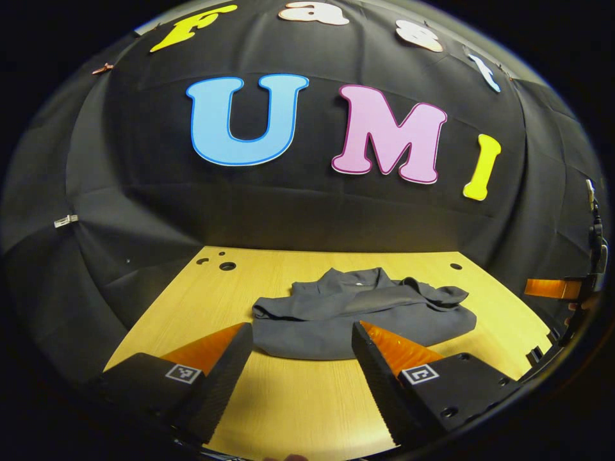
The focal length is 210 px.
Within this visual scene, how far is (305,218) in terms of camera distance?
642mm

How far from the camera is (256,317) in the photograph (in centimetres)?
39.4

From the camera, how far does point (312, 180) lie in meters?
0.57

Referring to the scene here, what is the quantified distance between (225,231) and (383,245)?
559 mm

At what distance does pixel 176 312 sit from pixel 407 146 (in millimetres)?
798

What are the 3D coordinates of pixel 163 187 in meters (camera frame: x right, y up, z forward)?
(-0.456, 0.158, 0.525)

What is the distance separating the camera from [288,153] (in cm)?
52.5

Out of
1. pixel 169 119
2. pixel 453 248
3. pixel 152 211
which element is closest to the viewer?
pixel 169 119

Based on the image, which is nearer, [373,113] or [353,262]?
[373,113]

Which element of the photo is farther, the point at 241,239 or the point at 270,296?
the point at 241,239

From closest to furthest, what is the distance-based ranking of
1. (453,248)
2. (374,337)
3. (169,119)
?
(374,337), (169,119), (453,248)

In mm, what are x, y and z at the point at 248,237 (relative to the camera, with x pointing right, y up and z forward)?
(-200, -28, 671)

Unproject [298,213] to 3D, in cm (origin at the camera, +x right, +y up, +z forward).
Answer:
(-2.9, 6.0, 63.1)

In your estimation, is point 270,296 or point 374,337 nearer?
point 374,337

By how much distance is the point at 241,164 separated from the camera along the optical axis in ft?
1.71

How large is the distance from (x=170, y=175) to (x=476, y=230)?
3.990ft

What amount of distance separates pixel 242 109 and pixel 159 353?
26.19 inches

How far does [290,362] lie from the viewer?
0.29 meters

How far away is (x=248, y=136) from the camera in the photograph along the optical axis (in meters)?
0.48

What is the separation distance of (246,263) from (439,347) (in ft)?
1.96

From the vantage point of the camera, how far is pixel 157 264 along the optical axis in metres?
0.61

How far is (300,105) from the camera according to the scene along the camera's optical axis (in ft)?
1.49

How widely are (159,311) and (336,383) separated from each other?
0.42 metres
